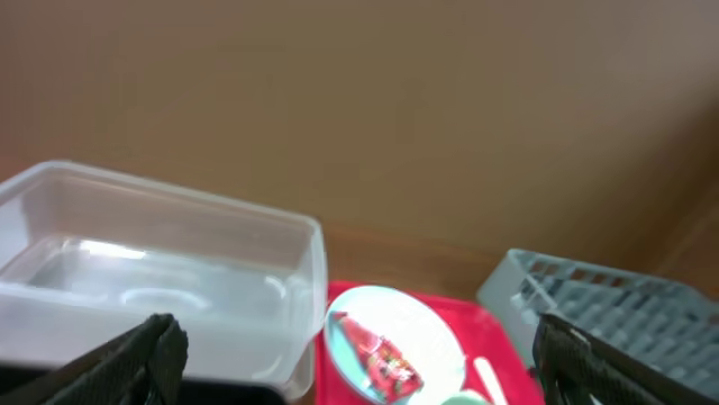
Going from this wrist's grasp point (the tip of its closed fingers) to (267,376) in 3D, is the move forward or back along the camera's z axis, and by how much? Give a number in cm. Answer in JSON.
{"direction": "forward", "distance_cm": 26.5}

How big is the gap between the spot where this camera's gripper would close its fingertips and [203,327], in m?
0.282

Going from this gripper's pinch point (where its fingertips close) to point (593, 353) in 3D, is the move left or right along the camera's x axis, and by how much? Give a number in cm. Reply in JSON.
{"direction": "right", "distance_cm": 4.7}

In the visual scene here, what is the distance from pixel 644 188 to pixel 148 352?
989 mm

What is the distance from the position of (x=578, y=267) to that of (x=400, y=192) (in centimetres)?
35.3

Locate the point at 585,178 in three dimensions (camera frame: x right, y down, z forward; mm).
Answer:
(470, -52, 754)

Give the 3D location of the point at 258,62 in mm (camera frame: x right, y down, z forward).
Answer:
(-147, -205, 528)

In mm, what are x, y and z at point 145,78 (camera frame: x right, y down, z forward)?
(-304, -177, 511)

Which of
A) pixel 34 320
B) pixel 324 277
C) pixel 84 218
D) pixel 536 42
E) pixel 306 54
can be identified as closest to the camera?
pixel 34 320

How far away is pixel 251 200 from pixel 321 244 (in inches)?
10.36

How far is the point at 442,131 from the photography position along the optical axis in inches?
25.13

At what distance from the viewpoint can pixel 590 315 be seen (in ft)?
2.226

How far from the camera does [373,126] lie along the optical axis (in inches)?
24.08

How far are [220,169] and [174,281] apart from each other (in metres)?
0.229

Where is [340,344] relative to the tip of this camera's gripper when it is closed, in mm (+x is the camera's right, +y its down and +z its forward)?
(-22, 135, 341)

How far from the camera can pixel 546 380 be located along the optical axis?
0.089 metres

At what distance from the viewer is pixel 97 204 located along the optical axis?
41.7 centimetres

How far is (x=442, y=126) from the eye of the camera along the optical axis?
0.633 meters

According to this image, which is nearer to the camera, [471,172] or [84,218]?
[84,218]

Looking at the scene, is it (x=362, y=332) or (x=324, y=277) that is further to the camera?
(x=362, y=332)

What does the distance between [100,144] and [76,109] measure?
0.056m

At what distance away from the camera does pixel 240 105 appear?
0.555m

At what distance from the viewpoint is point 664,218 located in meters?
0.861

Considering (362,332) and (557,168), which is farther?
(557,168)

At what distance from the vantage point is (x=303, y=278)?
46.9 centimetres

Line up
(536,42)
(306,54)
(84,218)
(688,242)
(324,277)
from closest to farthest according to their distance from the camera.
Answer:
1. (324,277)
2. (84,218)
3. (306,54)
4. (536,42)
5. (688,242)

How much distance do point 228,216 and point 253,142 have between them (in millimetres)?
180
